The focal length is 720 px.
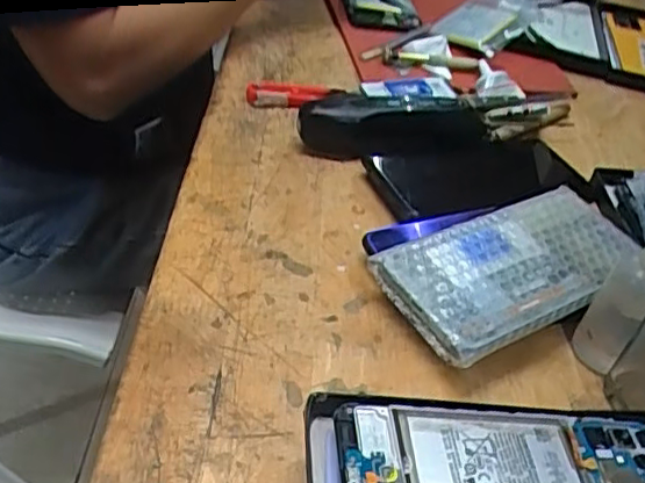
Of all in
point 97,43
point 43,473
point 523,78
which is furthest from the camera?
point 43,473

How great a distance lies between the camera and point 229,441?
0.332 meters

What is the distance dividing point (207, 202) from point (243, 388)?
138 millimetres

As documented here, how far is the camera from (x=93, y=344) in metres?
0.721

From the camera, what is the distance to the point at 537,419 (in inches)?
12.32

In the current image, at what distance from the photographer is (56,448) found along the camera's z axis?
1.048m

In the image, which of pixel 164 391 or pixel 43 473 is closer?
pixel 164 391

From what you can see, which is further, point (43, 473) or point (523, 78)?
point (43, 473)

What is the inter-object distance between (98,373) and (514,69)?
2.668 feet

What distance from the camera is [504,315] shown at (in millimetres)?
370

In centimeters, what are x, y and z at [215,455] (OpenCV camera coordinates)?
(-4.8, 9.7, 32.6)

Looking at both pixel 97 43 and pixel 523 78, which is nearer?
pixel 97 43

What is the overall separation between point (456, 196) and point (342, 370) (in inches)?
7.27

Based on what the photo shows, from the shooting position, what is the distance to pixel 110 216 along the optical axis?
2.168ft

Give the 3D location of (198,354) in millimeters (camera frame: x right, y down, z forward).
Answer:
(-63, 57, 364)

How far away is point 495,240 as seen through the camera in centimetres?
40.5

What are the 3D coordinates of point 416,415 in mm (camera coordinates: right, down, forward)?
(40, 73, 302)

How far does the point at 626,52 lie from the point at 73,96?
1.547ft

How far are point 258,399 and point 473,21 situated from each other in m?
0.395

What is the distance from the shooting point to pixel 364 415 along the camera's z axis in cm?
29.8

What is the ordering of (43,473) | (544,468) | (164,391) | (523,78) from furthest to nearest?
(43,473) → (523,78) → (164,391) → (544,468)

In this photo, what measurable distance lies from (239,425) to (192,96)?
268 mm

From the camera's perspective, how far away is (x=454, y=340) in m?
0.354
